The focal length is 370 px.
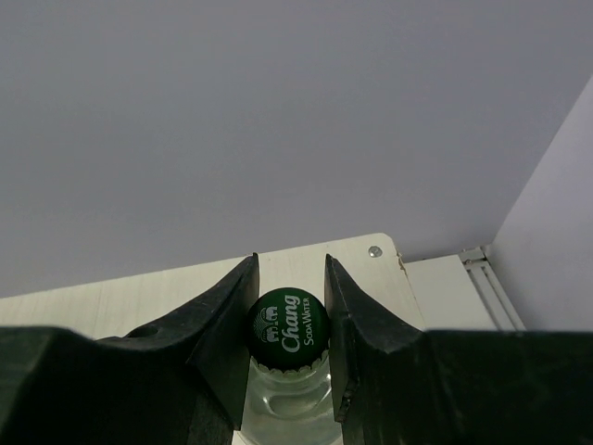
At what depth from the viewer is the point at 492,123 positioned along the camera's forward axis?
1.579 feet

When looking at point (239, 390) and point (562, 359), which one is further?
point (239, 390)

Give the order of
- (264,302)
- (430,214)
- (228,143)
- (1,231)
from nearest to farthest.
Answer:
(264,302) → (228,143) → (1,231) → (430,214)

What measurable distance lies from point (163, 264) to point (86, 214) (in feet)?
0.492

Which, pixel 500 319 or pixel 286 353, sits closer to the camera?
pixel 286 353

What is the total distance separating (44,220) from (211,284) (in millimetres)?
306

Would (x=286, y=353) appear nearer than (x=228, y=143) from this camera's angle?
Yes

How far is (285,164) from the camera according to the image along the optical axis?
0.471 m

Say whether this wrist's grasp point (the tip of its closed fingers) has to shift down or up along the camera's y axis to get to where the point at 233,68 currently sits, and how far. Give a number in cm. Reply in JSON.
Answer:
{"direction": "up", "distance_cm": 17.0}

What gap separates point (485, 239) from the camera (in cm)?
71.7

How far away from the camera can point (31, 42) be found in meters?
0.309

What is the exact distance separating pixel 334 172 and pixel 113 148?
27.2cm

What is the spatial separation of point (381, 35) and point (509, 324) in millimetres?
549

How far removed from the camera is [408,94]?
421 mm

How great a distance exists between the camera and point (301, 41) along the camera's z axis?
351 mm

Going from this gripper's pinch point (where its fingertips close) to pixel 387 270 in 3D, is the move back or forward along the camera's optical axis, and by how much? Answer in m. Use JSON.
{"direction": "forward", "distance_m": 0.165}

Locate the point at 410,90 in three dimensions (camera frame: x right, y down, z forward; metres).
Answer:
(0.122, -0.150, 0.417)

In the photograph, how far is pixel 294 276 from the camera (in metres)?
0.316

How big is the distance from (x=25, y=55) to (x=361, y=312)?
1.256ft

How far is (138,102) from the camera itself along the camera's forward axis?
1.214ft

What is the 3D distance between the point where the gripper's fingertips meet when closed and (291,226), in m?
0.423

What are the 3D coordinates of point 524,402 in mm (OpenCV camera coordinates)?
(18, 15, 30)

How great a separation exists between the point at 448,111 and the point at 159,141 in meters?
0.350

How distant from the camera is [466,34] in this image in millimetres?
376

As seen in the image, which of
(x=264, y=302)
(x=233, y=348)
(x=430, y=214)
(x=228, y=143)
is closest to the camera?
(x=233, y=348)

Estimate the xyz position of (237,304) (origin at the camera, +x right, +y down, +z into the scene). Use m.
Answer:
(-0.019, 0.024, 0.103)

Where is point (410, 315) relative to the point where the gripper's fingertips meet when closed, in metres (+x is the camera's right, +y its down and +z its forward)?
(0.089, 0.057, 0.138)
